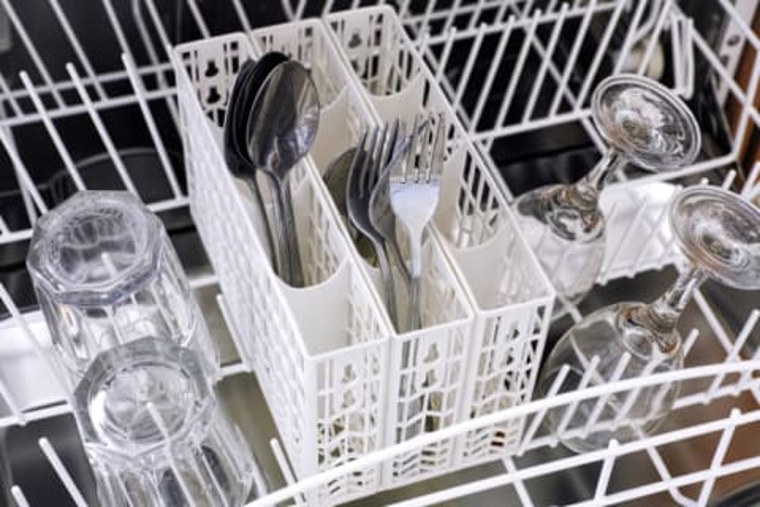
What's the minimum gripper opening that fits around the stainless steel fork near (418, 197)?
2.3 centimetres
So how far is the white plastic cutlery basket near (452, 281) from the stainless steel fork near (418, 197)?
4.4 centimetres
Longest side of the clear glass tumbler near (111, 279) — how long?
11.8 centimetres
Along its longest axis, how long is the white plastic cutlery basket near (452, 281)?
24.8 centimetres
